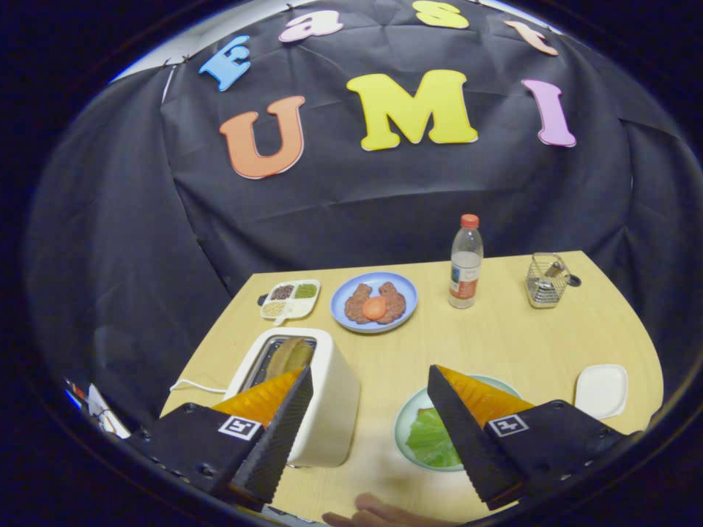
- The point at x=417, y=383 is how far from the camera?
1) 0.345 m
2) 0.038 m
3) 0.165 m
4) 0.079 m
- 1
- Tell me which of the white toaster at x=330, y=409 and the point at x=280, y=206 is more distant from the lens.
1) the point at x=280, y=206
2) the white toaster at x=330, y=409
- 1
- Is the red cap at x=470, y=222 set back farther from the camera than the blue plate at x=340, y=295?
1) No
2) Yes
- 1
